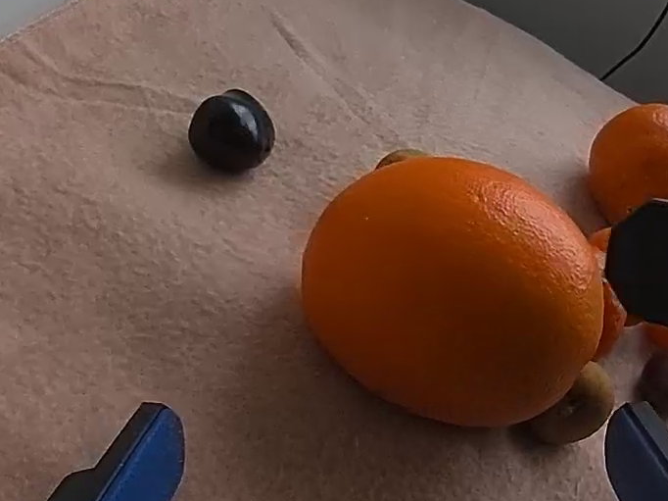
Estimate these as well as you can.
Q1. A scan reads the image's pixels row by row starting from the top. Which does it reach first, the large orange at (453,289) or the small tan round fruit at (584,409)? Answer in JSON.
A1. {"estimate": "the large orange"}

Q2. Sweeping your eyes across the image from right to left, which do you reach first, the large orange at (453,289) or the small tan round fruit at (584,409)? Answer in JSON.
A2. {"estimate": "the small tan round fruit"}

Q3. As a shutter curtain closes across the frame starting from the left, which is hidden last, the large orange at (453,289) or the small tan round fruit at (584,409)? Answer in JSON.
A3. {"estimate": "the small tan round fruit"}

